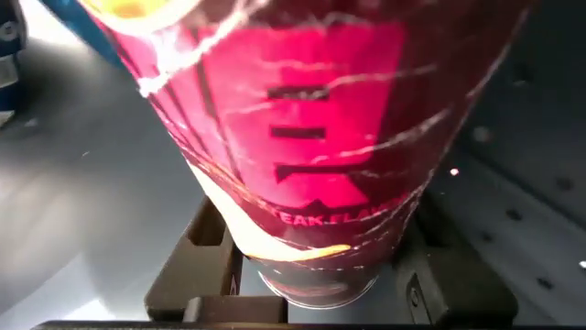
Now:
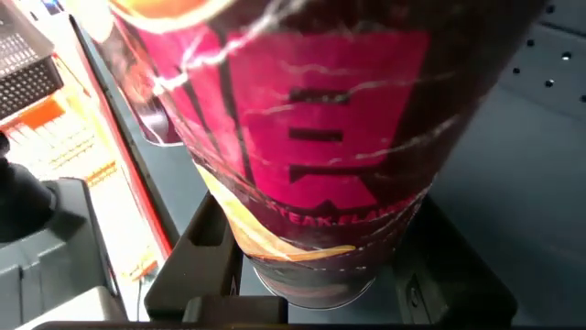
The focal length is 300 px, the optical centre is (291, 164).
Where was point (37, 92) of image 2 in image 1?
out of view
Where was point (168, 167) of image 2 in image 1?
out of view
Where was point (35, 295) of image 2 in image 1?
out of view
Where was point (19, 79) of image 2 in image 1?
out of view
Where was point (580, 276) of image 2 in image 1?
out of view
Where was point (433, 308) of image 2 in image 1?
on the gripper
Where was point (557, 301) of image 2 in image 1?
out of view
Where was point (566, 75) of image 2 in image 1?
[455, 200]
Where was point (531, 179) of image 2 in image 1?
out of view
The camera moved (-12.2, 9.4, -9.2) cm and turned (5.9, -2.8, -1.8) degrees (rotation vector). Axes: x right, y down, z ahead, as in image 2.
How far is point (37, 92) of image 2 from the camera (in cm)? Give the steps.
In image 1: out of view, so can't triangulate
Depth ≈ 60.3 cm
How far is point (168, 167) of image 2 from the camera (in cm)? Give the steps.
In image 1: out of view, so can't triangulate
Depth ≈ 25.5 cm
